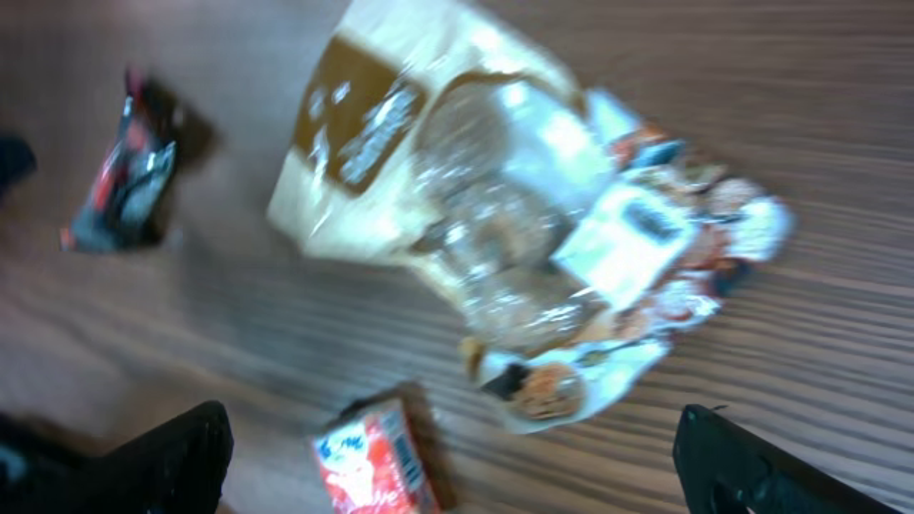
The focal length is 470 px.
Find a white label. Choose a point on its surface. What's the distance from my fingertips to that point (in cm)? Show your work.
Where the fingertips would meet: pixel (451, 426), depth ≈ 9.5 cm
White label: pixel (633, 234), depth ≈ 19.9 cm
Ahead = object depth − fingertip depth = 19.9 − 9.5 = 10.4 cm
Right of the fingertips ≈ 7.8 cm
Down from the fingertips ≈ -4.4 cm
Total distance = √(ahead² + right² + down²) = √(10.4² + 7.8² + (-4.4)²) = 13.7 cm
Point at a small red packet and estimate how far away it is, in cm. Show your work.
Location: (376, 480)
Edge pixels: (326, 486), (415, 455)
Size in the image = √((415 − 326)² + (486 − 455)²) = 94 px
Actual size ≈ 5.2 cm
Depth = focal length × actual size ÷ size in the image = 470 × 5.2 ÷ 94 = 26.0 cm
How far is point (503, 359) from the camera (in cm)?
21.6
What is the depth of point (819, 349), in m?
0.194
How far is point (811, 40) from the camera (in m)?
0.188
